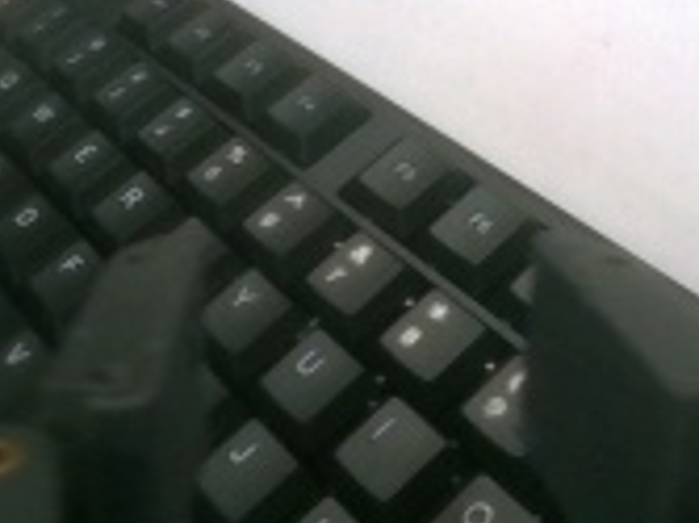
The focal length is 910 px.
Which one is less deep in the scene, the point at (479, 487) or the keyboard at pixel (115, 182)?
The point at (479, 487).
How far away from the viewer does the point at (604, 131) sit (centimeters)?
20.2 cm.
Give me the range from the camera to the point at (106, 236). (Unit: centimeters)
17.8 cm.
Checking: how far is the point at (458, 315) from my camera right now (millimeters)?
154 mm.
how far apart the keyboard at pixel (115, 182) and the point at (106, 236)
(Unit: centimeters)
1.4 cm.
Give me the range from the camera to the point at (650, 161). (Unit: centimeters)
19.6 cm.
